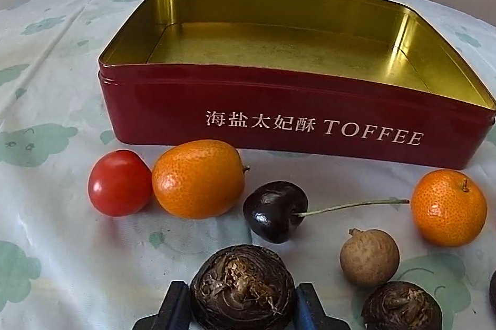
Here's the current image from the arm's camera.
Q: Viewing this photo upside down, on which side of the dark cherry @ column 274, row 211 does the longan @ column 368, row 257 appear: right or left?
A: left
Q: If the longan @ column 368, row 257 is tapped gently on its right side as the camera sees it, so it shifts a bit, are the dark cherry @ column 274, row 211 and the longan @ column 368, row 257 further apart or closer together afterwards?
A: closer together
